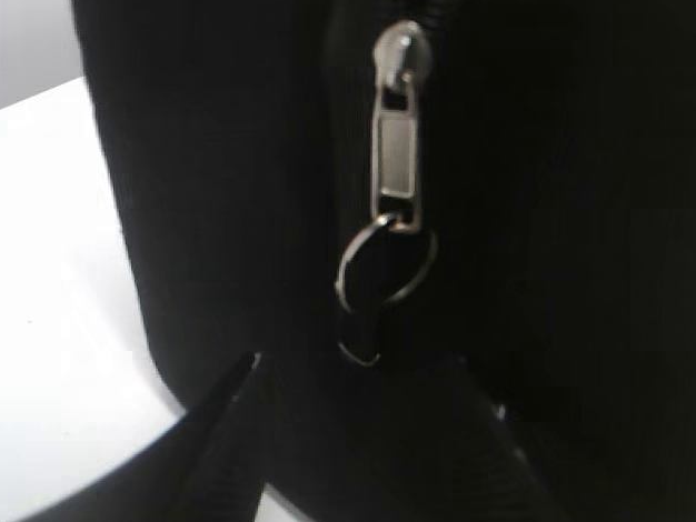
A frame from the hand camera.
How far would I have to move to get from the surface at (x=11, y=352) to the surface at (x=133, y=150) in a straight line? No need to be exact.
About 13 cm.

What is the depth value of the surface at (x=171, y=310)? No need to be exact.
About 15 cm.

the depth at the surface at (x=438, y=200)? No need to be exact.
About 10 cm.

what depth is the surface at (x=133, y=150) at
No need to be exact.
About 12 cm.

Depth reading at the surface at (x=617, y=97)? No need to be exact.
About 8 cm.

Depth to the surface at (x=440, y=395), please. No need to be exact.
About 11 cm.

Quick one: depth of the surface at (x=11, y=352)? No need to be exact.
About 21 cm.

